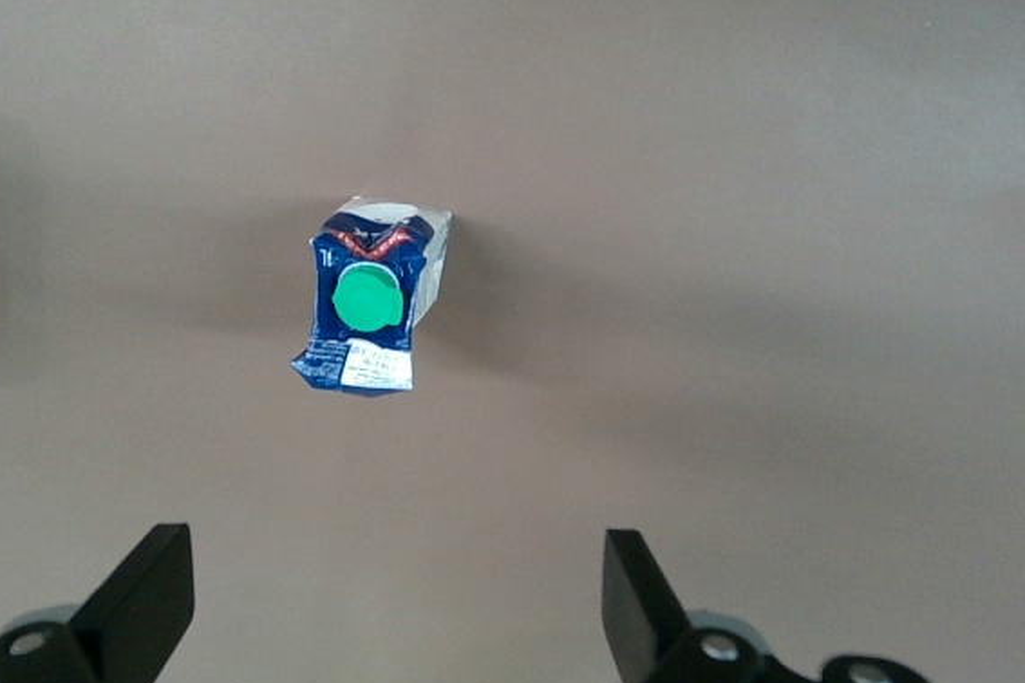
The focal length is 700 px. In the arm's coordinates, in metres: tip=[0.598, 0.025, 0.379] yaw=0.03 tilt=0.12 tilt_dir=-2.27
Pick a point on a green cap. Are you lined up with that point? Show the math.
Green cap: pixel (367, 297)
Spot straight below the gripper: (470, 270)
Error right in the picture ≈ -0.039 m
Error up in the picture ≈ 0.024 m, ignoring height (the point only appears below the landing spot because of the viewpoint)
Picture right, in the arm's axes = (cos(yaw), sin(yaw)) = (cos(0.03), sin(0.03)) = (1.000, 0.030)
Picture up, in the arm's axes = (-sin(yaw), cos(yaw)) = (-0.030, 1.000)
Move = error right × picture right + error up × picture up = -0.039 × (1.000, 0.030) + 0.024 × (-0.030, 1.000) = (-0.040, 0.023) m
Goal = tip + move = (0.598, 0.025) + (-0.040, 0.023) = (0.558, 0.048) m
Length of the move = √((-0.040)² + 0.023²) = 0.046 m
Lined up (within 0.02 m)? 0.046 ≥ 0.02, so no
